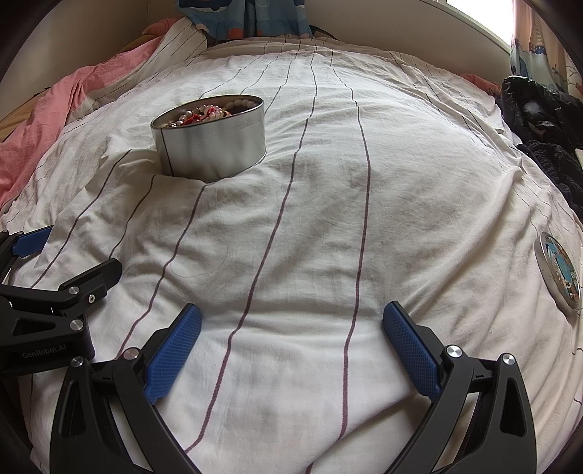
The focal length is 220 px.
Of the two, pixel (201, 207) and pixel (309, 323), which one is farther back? pixel (201, 207)
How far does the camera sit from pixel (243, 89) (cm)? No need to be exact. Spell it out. twenty-eight centimetres
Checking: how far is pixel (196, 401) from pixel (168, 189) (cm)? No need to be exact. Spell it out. fourteen centimetres
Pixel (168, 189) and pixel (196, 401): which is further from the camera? pixel (168, 189)
